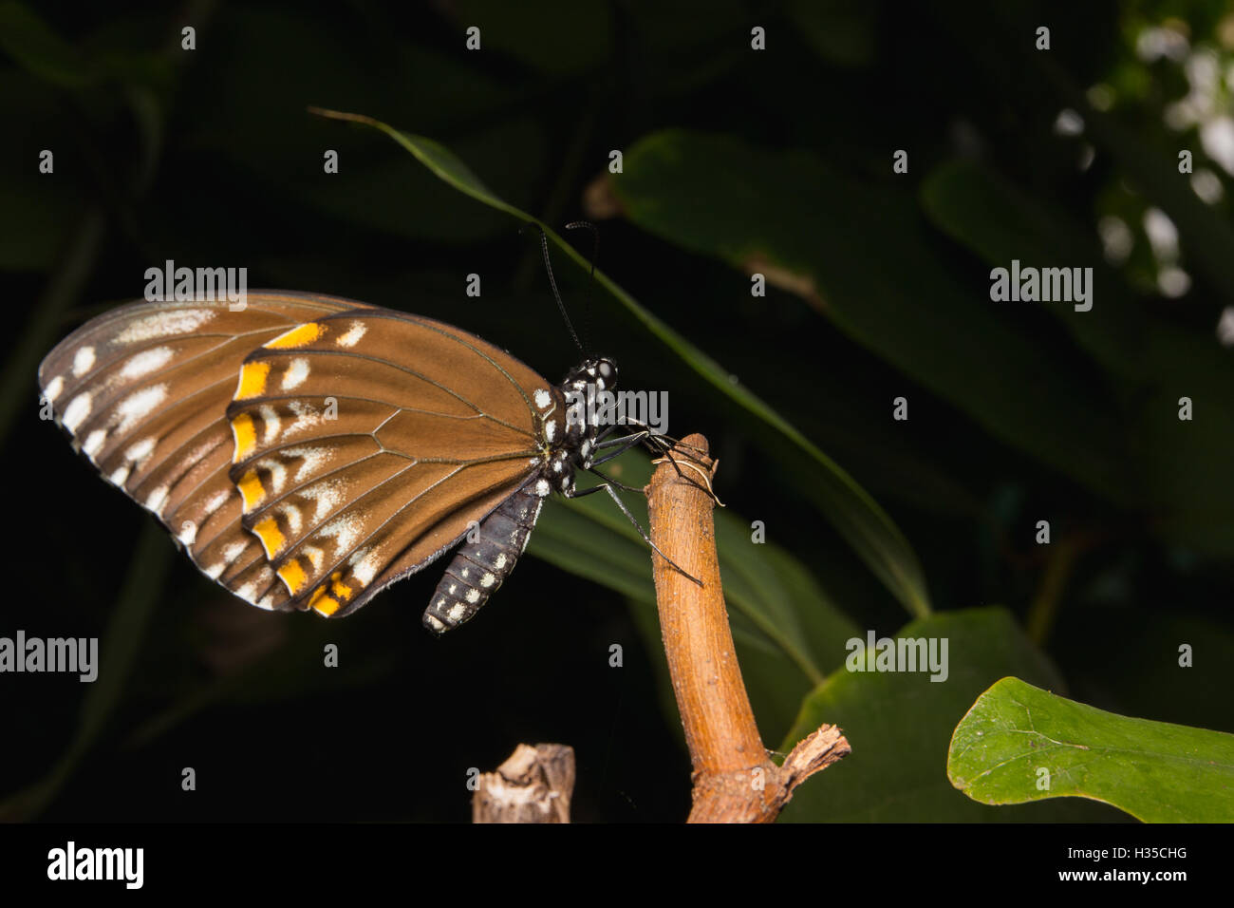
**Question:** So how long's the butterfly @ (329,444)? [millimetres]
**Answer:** ~66 millimetres

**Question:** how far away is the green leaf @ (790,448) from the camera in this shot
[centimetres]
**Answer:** ~13.5 centimetres

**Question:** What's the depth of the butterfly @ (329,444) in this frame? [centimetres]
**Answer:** ~14.2 centimetres

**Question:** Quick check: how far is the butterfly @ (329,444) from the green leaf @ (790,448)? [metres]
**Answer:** ~0.049 metres

